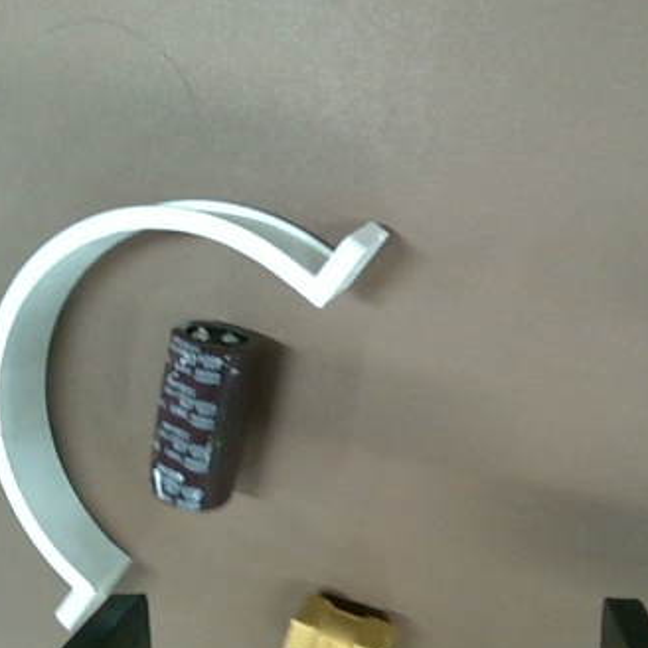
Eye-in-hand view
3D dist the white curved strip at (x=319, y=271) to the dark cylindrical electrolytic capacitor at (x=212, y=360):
46 mm
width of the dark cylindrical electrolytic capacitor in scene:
29 mm
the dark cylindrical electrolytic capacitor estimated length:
64 mm
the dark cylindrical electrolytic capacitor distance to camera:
247 mm
